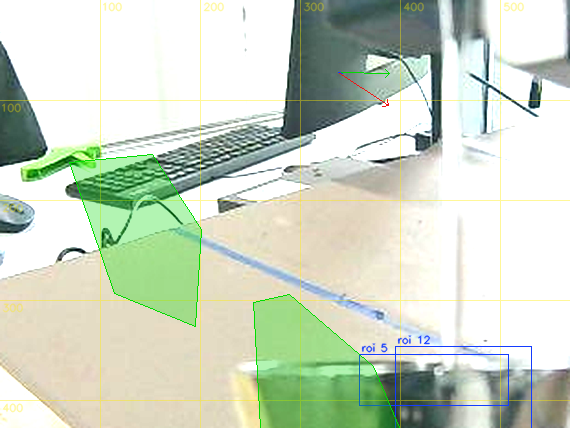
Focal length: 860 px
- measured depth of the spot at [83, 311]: 25.2 in
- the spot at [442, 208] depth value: 32.7 in
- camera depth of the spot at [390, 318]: 23.9 in
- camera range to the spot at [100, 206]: 47.3 in
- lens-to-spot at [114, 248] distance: 29.8 in
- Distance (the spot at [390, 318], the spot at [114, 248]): 10.7 in
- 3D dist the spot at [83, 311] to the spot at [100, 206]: 22.8 in
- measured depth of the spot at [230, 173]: 52.7 in
